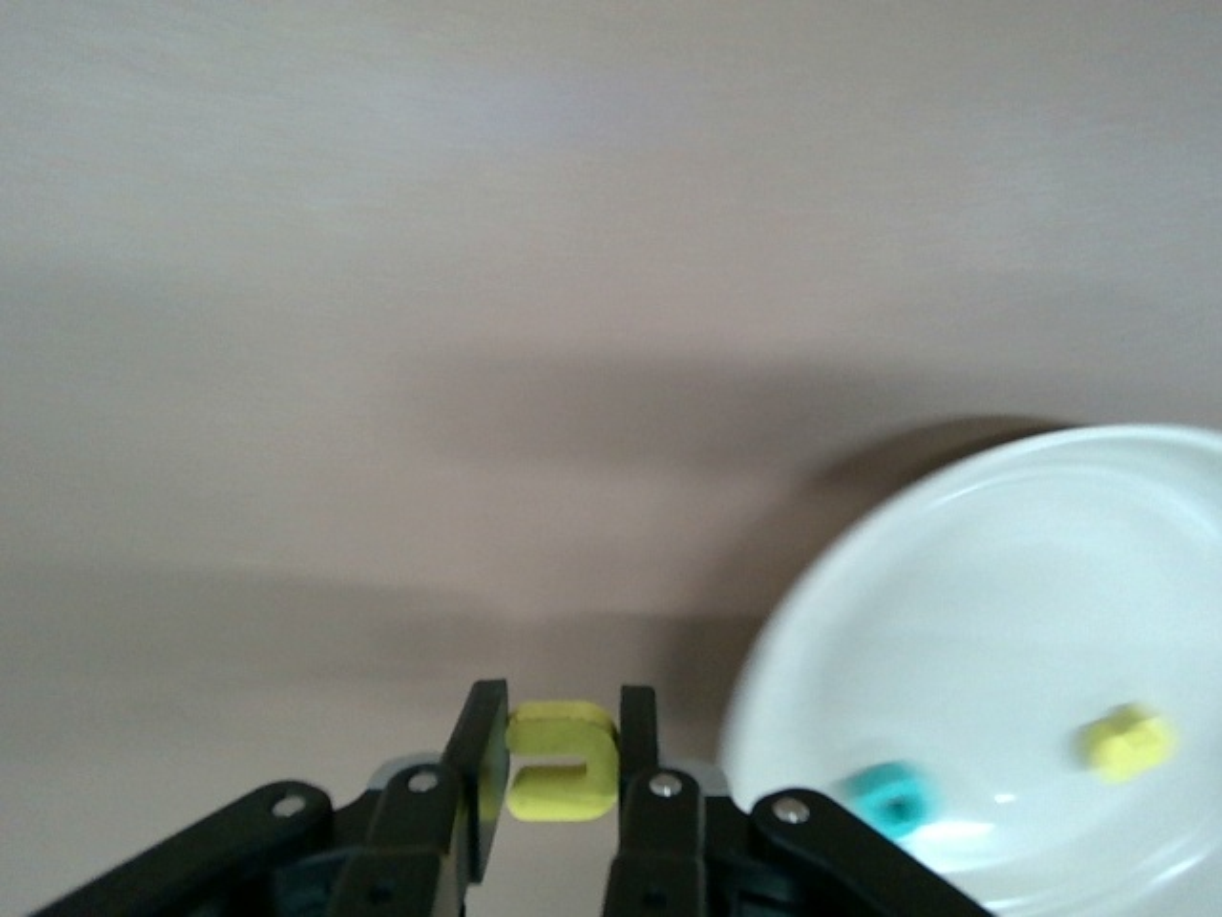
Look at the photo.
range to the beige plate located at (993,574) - 9 inches
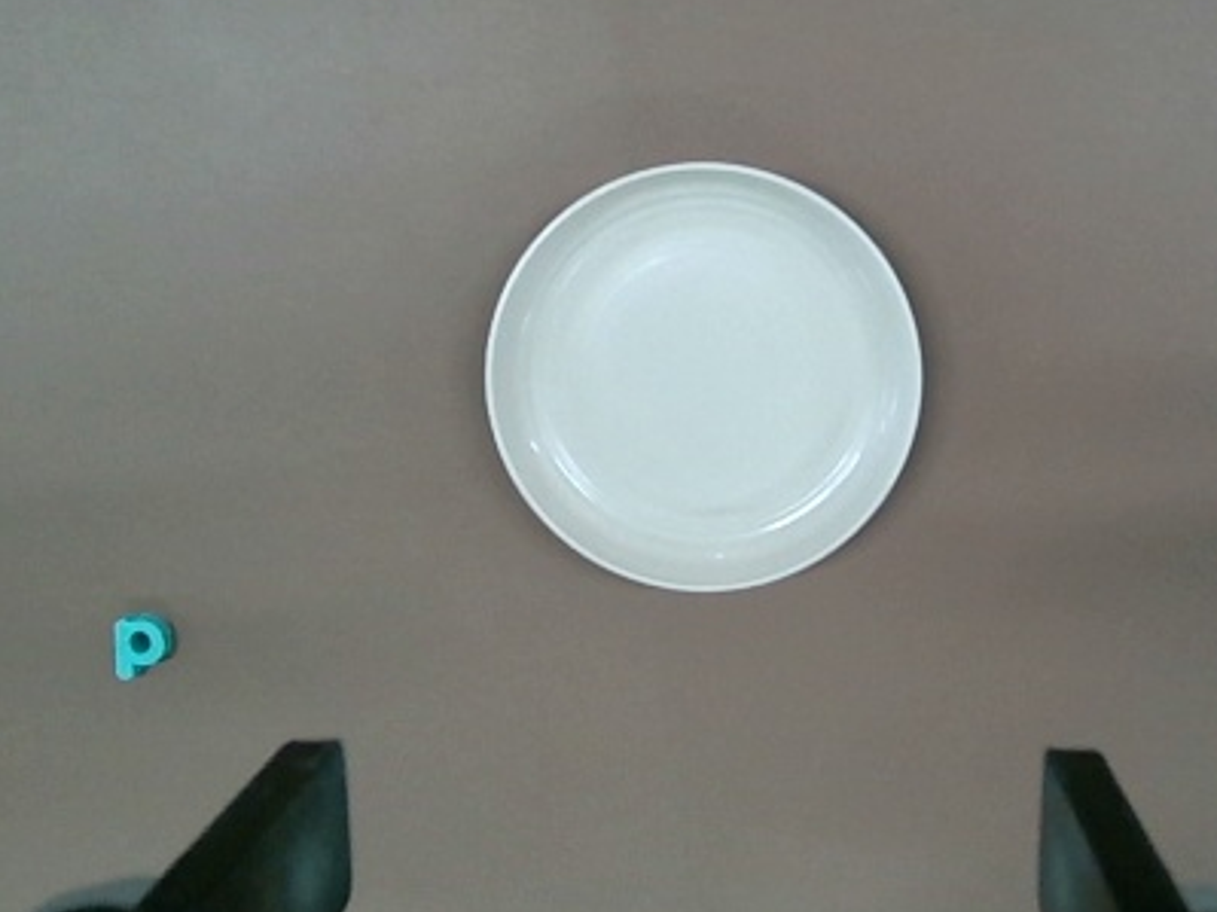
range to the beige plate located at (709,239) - 21 inches
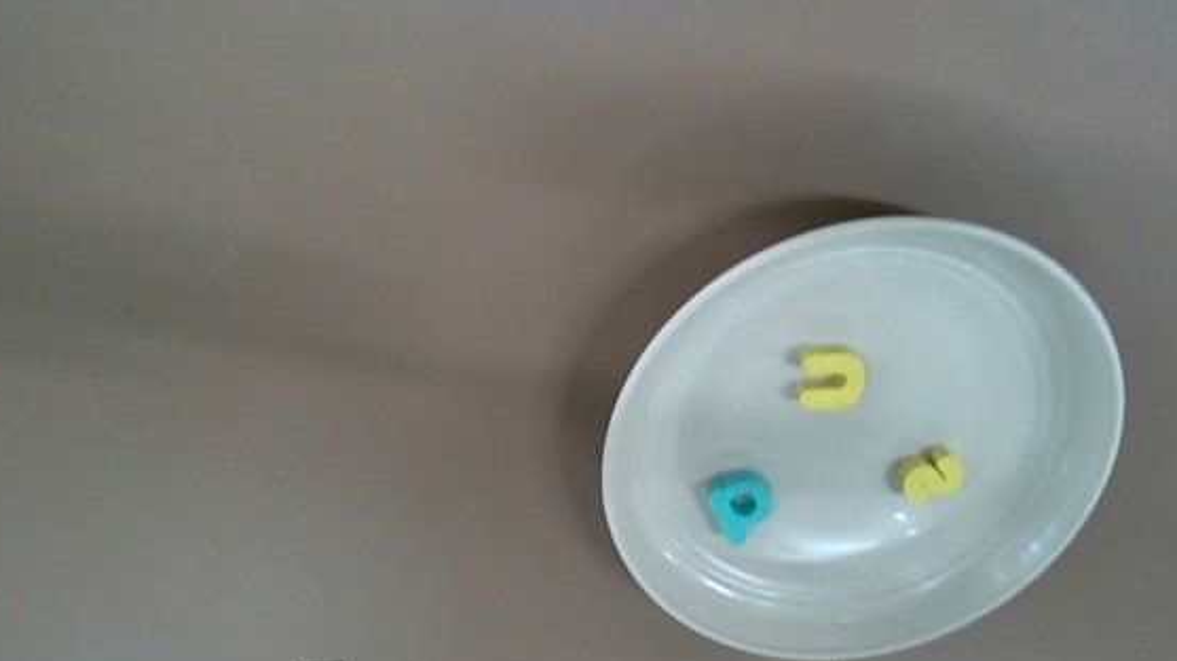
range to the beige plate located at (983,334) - 12 inches
